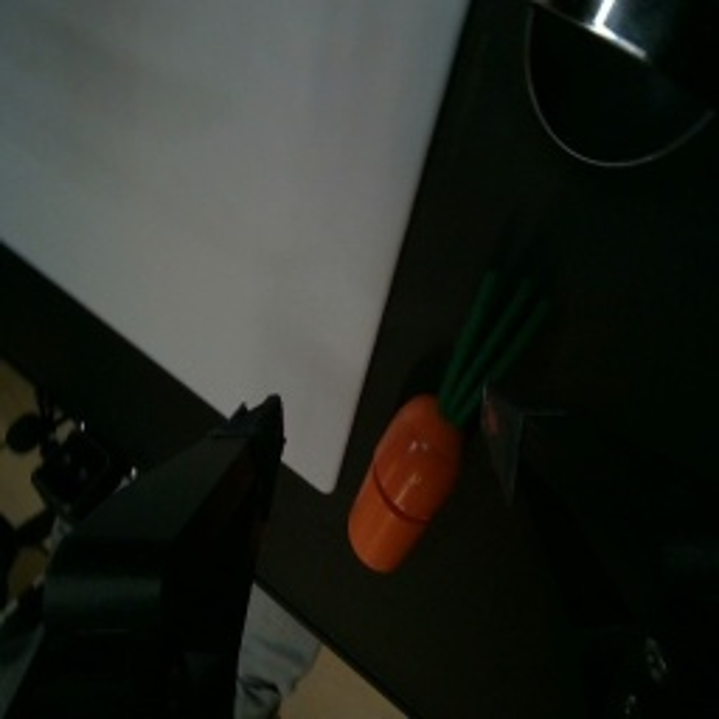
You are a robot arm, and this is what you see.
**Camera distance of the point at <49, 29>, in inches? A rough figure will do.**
about 10 in

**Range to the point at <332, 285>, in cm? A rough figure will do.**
about 22 cm

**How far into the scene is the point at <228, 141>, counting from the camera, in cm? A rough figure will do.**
about 22 cm

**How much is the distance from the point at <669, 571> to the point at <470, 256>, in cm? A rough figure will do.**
about 13 cm

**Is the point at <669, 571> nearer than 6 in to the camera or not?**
yes

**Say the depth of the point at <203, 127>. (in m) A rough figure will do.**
about 0.23 m

